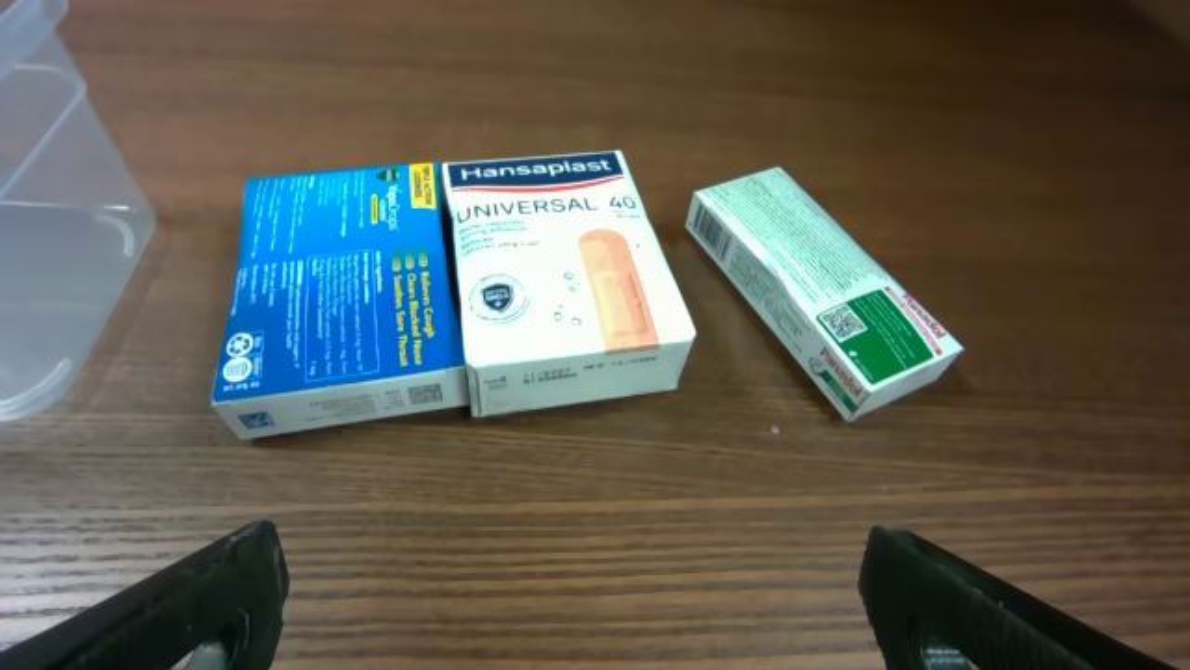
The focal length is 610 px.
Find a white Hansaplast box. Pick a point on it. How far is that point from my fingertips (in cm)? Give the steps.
Where the fingertips would meet: at (588, 554), depth ≈ 9.5 cm
White Hansaplast box: at (556, 280), depth ≈ 21.8 cm
Ahead = object depth − fingertip depth = 21.8 − 9.5 = 12.3 cm
Right of the fingertips ≈ -1.2 cm
Down from the fingertips ≈ -5.4 cm
Distance = √(ahead² + right² + down²) = √(12.3² + (-1.2)² + (-5.4)²) = 13.5 cm
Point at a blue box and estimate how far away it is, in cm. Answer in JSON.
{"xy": [335, 306], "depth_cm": 21.4}
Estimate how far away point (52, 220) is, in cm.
21.1
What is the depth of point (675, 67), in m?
0.39
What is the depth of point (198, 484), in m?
0.20
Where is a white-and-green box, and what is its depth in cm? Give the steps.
Pixel: (817, 289)
Opposite edges: (734, 179), (910, 392)
Size in pixels = √((910 − 734)² + (392 − 179)²) = 276 px
Real size ≈ 12.1 cm
Distance = focal length × real size ÷ size in pixels = 610 × 12.1 ÷ 276 = 26.7 cm
